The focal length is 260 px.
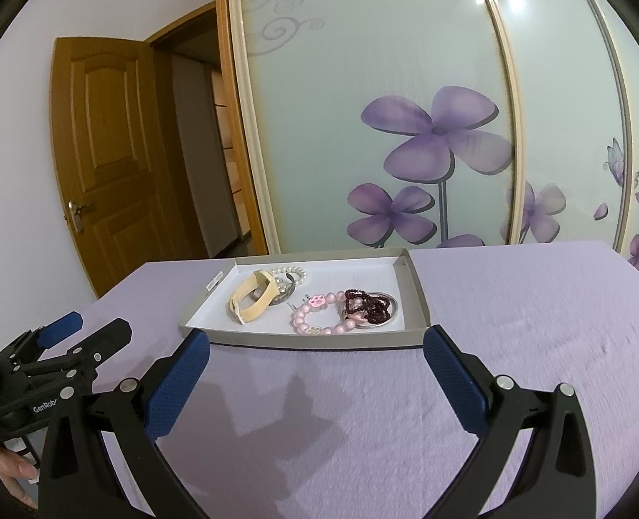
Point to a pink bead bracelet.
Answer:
[322,316]

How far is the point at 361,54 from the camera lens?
542mm

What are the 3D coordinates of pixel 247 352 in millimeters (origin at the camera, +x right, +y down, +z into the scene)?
(-81, 105, 270)

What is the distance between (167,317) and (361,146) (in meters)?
0.64

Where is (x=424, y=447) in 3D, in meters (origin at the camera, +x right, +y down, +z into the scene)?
(0.080, 0.143, 0.145)

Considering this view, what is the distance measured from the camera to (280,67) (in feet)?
1.95

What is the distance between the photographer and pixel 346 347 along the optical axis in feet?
0.82

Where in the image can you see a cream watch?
(254, 300)

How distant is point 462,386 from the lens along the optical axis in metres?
0.07

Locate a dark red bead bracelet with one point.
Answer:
(366, 306)

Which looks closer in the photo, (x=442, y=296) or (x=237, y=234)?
(x=442, y=296)

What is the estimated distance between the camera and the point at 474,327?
247 mm

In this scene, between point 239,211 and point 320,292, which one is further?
point 239,211

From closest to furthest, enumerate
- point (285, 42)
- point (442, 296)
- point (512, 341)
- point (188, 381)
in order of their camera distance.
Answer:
point (188, 381)
point (512, 341)
point (442, 296)
point (285, 42)

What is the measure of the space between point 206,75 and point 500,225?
277.2cm

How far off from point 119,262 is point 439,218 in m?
1.53

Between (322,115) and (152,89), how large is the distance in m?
1.49

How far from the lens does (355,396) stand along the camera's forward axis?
20.4cm

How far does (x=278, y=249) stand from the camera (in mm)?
856

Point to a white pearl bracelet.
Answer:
(292,270)

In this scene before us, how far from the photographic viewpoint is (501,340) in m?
0.22

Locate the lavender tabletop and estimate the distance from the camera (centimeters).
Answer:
[505,318], 24.5 centimeters
